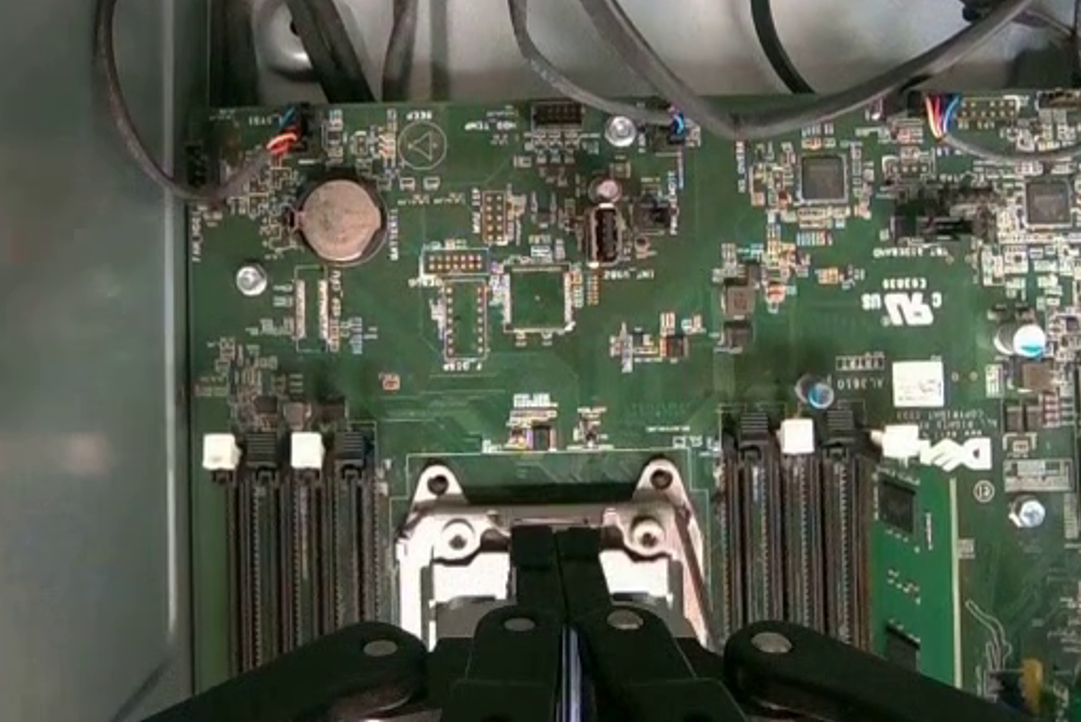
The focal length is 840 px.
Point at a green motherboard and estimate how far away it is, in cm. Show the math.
Location: (540, 297)
Edge pixels: (192, 384), (1080, 415)
Apparent size = √((1080 − 192)² + (415 − 384)²) = 889 px
True size ≈ 22.6 cm
Depth = focal length × true size / apparent size = 840 × 22.6 / 889 = 21.4 cm
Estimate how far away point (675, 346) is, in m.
0.212
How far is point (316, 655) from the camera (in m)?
0.105
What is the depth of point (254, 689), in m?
0.097
